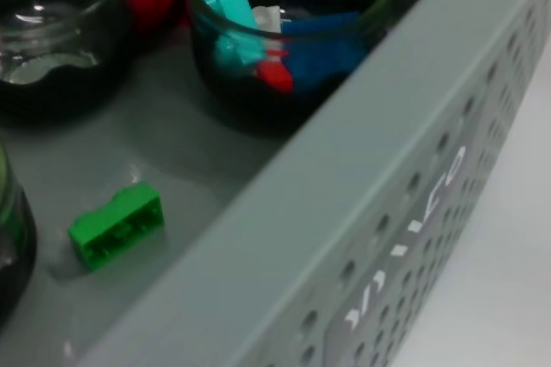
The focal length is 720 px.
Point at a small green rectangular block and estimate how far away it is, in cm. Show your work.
Location: (110, 229)
Endpoints: (77, 250), (159, 196)
Apparent span = sqrt((159 - 77)**2 + (250 - 196)**2) = 98 px
True span ~ 3.2 cm
Depth = focal length * true span / apparent span = 720 * 3.2 / 98 = 23.5 cm
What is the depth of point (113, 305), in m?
0.234
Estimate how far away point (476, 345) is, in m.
0.224
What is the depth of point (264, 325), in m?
0.060
